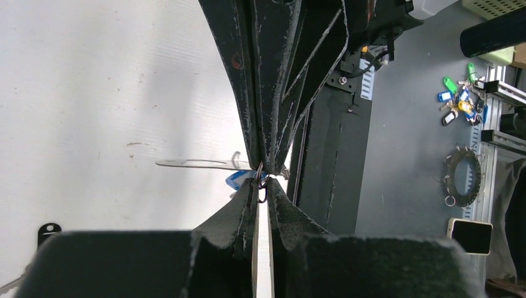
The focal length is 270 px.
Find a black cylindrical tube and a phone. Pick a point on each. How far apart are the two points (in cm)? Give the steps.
Black cylindrical tube: pixel (497, 34), depth ≈ 57.8 cm
Phone: pixel (470, 232), depth ≈ 63.1 cm
Offset across the image ≈ 44.6 cm
Depth offset = 63.1 - 57.8 = 5.3 cm
Straight-line distance = √(offset across the image² + depth offset²) = √(44.6² + 5.3²) = 44.9 cm
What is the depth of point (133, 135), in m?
0.346
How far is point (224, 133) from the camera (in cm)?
39.5
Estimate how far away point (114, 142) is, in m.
0.337
